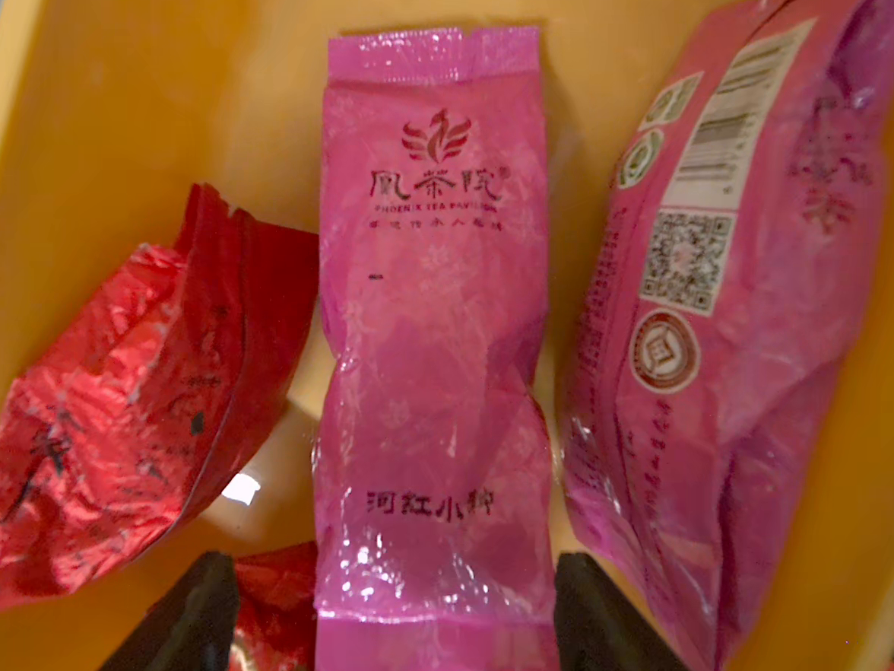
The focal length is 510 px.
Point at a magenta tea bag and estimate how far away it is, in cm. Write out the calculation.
Position in the image: (433, 464)
Endpoints: (337, 360), (538, 355)
Apparent size = √((538 - 337)² + (360 - 355)²) = 201 px
Real size ≈ 4.2 cm
Distance from the camera = focal length · real size / apparent size = 510 · 4.2 / 201 = 10.7 cm
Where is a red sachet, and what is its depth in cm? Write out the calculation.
Position in the image: (144, 407)
Endpoints: (46, 352), (211, 502)
Apparent size = √((211 - 46)² + (502 - 352)²) = 223 px
Real size ≈ 4.4 cm
Distance from the camera = focal length · real size / apparent size = 510 · 4.4 / 223 = 10.1 cm
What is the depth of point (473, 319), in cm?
10.3
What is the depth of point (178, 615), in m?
0.076
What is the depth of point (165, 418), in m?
0.097
